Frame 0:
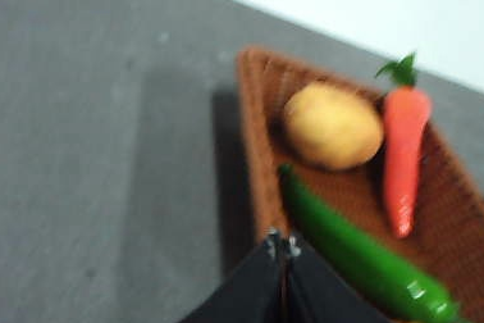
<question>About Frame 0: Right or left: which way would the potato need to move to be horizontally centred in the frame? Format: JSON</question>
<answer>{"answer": "left"}</answer>
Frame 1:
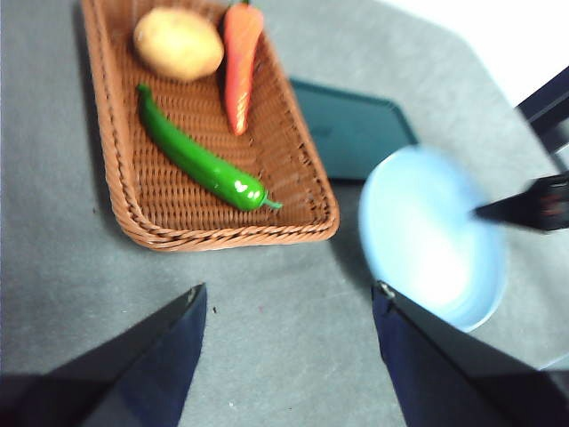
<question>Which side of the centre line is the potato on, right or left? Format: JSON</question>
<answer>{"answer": "left"}</answer>
